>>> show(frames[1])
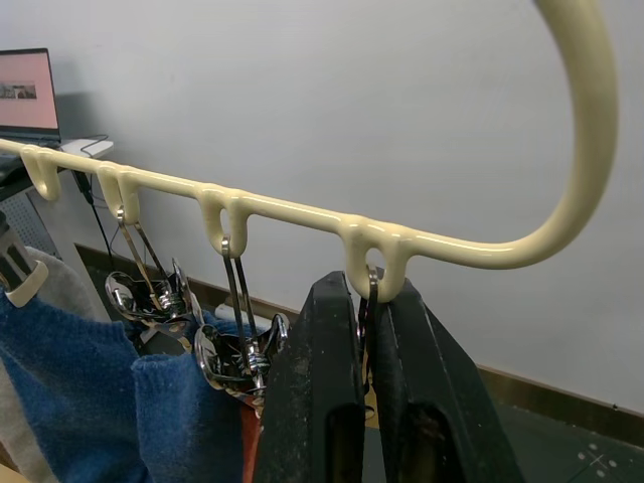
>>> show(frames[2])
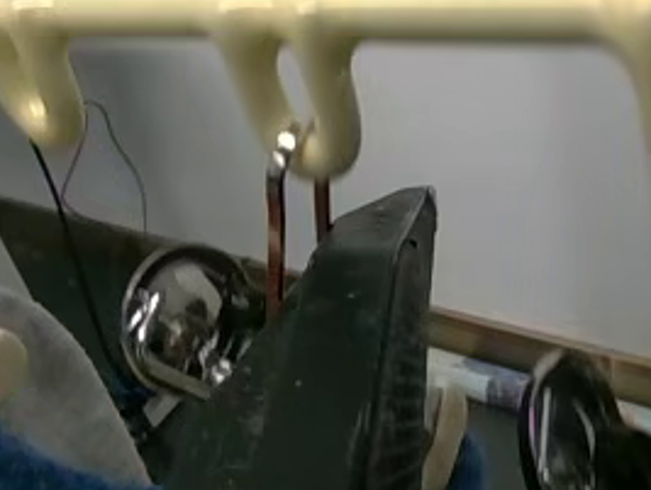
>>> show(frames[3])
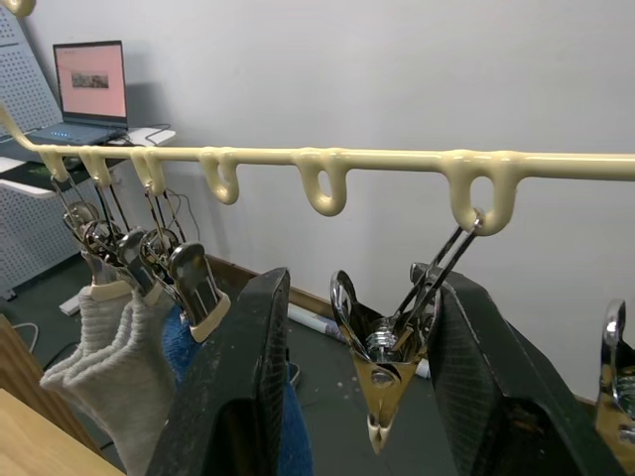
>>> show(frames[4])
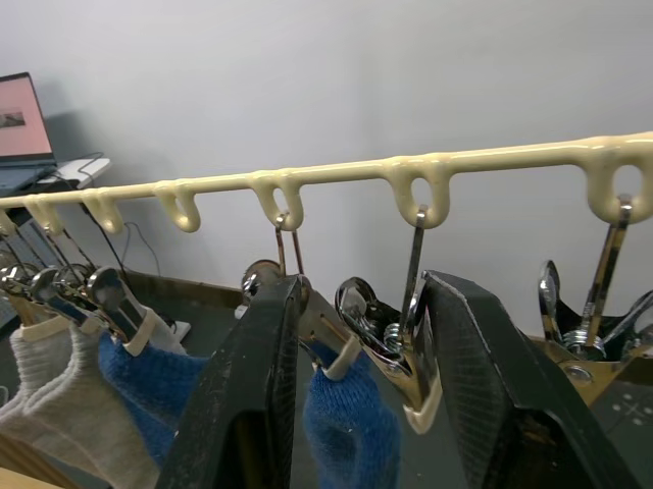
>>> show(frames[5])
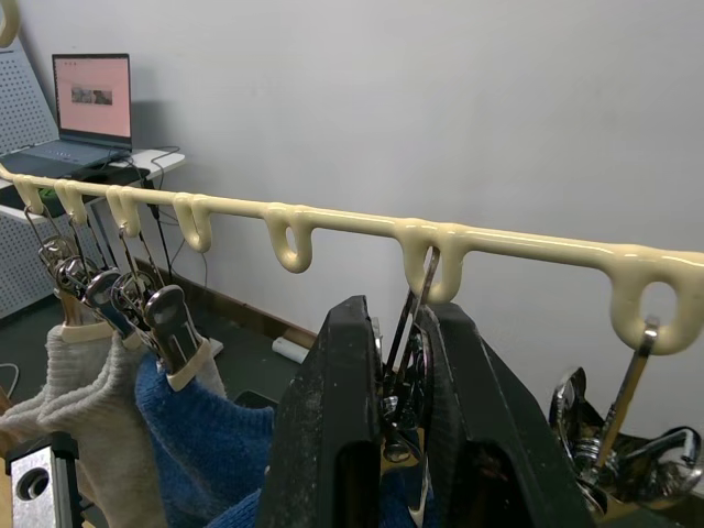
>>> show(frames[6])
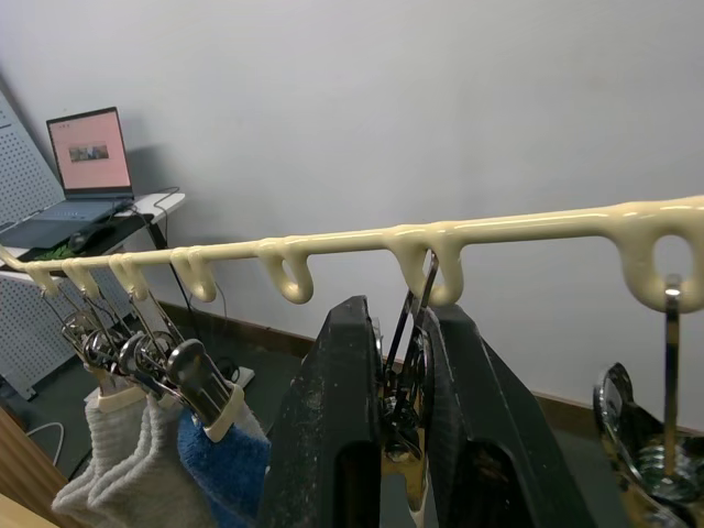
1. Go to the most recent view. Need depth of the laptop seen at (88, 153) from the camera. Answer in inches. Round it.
42 inches
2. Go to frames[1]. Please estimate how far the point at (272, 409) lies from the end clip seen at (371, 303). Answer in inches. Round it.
1 inch
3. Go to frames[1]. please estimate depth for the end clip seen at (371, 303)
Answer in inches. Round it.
3 inches
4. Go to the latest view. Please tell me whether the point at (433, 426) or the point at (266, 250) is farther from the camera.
the point at (266, 250)
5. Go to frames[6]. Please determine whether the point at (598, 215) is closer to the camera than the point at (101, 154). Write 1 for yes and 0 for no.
1
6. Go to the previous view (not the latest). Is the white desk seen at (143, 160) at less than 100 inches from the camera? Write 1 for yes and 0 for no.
1
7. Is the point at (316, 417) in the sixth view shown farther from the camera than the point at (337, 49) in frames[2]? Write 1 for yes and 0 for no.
0
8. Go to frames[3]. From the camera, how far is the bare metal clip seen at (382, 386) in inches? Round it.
4 inches
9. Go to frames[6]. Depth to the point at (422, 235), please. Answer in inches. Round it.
3 inches
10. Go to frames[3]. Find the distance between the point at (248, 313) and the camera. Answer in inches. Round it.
3 inches
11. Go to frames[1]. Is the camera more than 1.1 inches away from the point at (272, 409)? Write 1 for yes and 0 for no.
1
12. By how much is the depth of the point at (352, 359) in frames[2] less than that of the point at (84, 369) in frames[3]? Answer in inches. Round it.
5 inches
